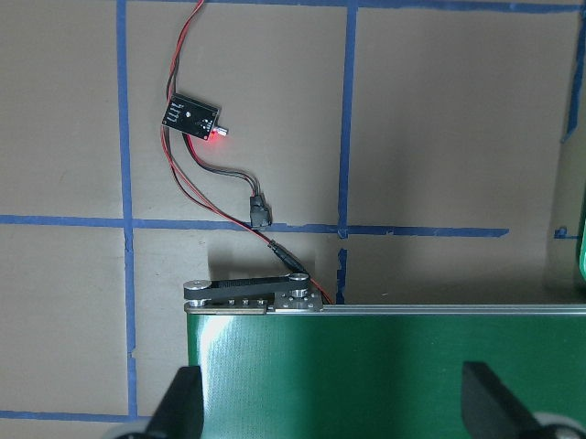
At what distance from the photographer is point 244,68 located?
453 mm

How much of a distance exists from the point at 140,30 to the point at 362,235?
325 millimetres

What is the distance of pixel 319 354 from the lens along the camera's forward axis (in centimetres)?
42.3

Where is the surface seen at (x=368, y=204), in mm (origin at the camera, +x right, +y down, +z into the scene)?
(82, -19, 474)

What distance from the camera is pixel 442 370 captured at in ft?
1.390

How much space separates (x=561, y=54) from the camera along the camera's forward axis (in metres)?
0.450

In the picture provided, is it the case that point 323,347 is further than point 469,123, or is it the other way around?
point 469,123

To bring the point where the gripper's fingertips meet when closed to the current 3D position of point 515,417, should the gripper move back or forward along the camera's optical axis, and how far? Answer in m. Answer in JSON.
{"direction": "back", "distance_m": 0.050}

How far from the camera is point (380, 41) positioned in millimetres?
449

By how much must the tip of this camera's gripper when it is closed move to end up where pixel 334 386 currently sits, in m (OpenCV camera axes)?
(0.027, 0.109, 0.267)

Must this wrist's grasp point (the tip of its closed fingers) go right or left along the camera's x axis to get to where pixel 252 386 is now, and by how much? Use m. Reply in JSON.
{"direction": "left", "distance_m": 0.056}

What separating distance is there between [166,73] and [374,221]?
0.914ft

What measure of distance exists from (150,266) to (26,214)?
0.150 meters

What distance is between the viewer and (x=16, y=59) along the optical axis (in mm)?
453

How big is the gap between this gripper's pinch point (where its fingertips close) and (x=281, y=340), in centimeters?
26.9

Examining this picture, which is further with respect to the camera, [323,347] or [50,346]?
[50,346]

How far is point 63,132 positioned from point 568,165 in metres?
0.555

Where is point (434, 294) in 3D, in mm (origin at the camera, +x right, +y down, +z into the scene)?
(160, 84, 489)

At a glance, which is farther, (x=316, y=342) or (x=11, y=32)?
(x=11, y=32)

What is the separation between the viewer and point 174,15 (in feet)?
1.462

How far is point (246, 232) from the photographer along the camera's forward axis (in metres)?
0.479

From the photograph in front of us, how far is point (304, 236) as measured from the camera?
480 millimetres

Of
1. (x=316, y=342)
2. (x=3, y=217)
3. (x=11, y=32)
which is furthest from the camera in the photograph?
(x=3, y=217)

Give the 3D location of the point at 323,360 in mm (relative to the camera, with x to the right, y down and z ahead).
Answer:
(28, 139, 424)

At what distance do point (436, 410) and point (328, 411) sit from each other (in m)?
0.109

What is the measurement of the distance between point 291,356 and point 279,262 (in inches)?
4.21

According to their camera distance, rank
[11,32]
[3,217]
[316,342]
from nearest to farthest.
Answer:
[316,342] < [11,32] < [3,217]
